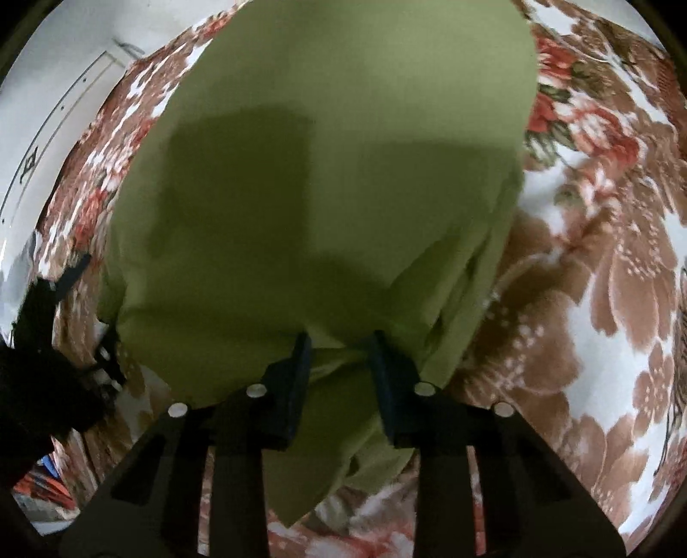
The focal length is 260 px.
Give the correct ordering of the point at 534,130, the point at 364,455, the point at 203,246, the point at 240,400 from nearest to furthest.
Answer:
the point at 240,400, the point at 364,455, the point at 203,246, the point at 534,130

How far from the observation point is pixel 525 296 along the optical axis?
13.3 centimetres

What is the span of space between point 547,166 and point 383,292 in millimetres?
181

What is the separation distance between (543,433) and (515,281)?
101 mm

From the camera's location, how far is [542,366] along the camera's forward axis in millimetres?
119

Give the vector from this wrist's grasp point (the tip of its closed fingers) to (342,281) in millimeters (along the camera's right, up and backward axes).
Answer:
(-1, 34, -1)

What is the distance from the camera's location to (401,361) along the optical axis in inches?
3.85

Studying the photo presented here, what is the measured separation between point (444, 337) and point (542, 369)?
7.5 centimetres

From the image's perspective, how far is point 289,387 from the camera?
0.08m

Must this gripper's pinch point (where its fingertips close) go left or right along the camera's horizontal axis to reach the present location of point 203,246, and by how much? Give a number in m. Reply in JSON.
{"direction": "left", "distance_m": 0.080}

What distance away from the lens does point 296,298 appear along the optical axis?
13.0 centimetres

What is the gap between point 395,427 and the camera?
6.7 cm

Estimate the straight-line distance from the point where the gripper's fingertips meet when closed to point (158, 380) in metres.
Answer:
0.16

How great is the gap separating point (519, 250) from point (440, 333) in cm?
8.3

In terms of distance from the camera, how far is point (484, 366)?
0.422 feet

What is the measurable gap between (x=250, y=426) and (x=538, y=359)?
0.504ft

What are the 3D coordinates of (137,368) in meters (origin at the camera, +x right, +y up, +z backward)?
(-0.181, -0.080, -0.169)

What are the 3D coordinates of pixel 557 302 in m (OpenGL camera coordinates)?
(0.129, -0.015, -0.120)

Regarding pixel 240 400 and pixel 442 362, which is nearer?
pixel 240 400

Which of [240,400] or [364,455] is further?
[364,455]

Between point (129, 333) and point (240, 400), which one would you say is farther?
point (129, 333)

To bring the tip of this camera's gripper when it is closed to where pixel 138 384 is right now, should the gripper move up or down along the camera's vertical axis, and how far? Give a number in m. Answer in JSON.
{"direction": "down", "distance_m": 0.058}

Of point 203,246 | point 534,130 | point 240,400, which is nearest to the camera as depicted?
point 240,400

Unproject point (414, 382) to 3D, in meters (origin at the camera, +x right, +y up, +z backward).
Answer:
(0.025, -0.037, -0.086)

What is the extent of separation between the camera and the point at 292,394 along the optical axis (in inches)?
3.24

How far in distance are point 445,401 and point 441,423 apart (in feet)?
0.03

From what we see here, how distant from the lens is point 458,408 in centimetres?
6.8
